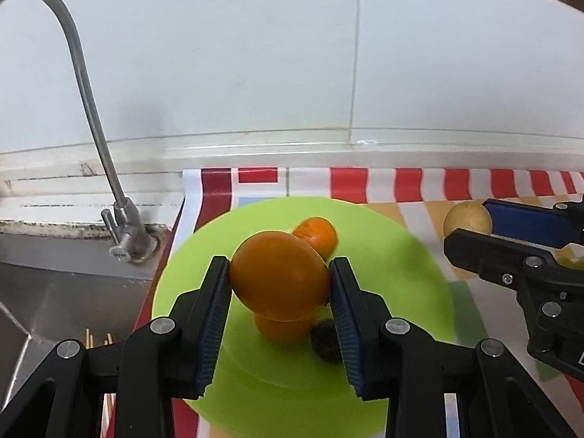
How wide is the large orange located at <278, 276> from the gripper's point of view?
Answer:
0.04 meters
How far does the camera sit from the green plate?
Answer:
0.17 meters
